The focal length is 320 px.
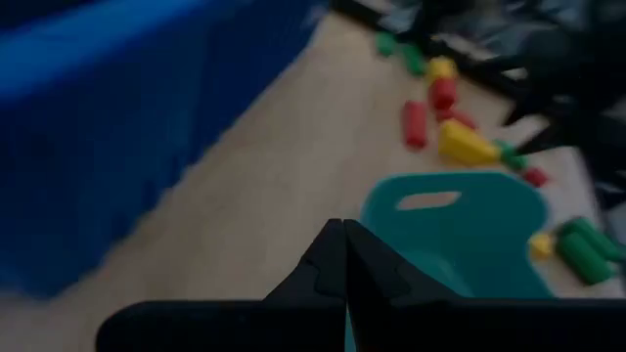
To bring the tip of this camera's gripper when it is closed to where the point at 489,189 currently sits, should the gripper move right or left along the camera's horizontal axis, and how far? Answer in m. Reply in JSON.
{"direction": "right", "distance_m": 0.135}

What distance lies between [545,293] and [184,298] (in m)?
0.291

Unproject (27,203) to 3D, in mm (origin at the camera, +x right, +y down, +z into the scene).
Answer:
(-122, 10, 133)

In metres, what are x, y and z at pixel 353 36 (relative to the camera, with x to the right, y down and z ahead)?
(0.073, -0.270, 0.597)

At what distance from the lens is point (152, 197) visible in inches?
10.11

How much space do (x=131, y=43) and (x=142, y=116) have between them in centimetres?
7.4

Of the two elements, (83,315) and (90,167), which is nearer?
(90,167)

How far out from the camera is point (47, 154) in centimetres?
12.1

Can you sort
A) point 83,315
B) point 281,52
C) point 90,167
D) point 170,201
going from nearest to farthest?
point 90,167 < point 83,315 < point 170,201 < point 281,52

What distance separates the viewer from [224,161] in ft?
1.074

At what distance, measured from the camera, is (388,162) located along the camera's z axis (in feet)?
1.328

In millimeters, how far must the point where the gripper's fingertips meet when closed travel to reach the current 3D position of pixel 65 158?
120

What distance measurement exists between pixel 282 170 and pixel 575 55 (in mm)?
301

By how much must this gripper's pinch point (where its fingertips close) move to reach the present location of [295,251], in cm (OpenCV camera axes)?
(-2.8, 4.7, 18.0)

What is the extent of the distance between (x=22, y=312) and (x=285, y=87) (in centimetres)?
34.8

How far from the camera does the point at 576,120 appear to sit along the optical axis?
0.310m

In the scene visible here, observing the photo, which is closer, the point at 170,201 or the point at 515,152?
the point at 170,201

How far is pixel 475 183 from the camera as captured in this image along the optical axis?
25.3 cm

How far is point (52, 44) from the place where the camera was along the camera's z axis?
3.40 inches

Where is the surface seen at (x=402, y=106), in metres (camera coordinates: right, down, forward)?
(0.138, -0.116, 0.498)

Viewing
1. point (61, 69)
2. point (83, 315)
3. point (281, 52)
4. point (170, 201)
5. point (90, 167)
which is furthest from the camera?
point (281, 52)

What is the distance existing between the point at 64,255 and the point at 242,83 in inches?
7.83

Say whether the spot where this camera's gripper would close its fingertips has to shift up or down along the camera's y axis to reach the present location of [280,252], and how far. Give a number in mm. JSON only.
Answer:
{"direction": "down", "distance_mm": 47}

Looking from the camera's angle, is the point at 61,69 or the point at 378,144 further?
the point at 378,144

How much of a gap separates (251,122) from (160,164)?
6.09 inches

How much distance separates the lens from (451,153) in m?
0.455

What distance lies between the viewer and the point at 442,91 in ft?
1.698
